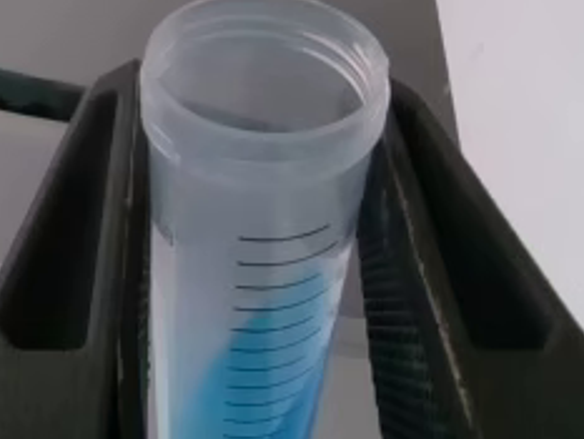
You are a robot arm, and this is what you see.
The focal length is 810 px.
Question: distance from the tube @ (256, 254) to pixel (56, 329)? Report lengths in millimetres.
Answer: 32 mm

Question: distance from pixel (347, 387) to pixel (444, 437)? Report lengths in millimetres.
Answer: 798 mm

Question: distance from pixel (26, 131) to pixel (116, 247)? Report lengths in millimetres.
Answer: 952 mm

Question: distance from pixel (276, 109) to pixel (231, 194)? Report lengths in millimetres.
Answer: 21 mm

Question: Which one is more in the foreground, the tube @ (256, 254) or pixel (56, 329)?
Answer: pixel (56, 329)

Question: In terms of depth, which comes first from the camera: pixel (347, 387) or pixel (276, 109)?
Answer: pixel (276, 109)

